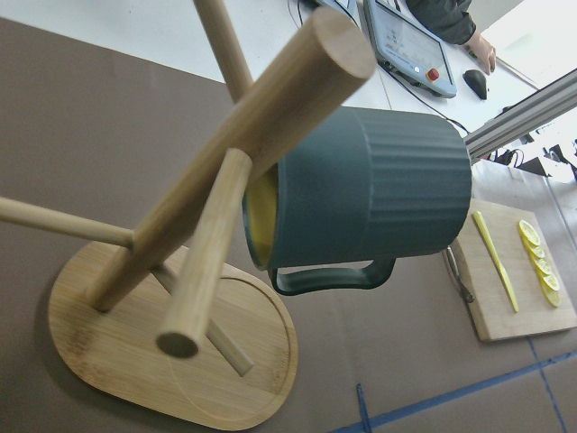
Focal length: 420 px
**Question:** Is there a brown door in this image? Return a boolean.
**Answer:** false

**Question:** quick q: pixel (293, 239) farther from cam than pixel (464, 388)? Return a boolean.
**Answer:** false

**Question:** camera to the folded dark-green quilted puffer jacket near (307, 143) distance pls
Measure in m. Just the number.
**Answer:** no folded dark-green quilted puffer jacket in this image

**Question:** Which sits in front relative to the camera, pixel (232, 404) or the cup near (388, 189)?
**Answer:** cup near (388, 189)

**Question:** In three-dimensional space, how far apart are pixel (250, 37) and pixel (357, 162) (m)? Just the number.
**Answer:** 0.644

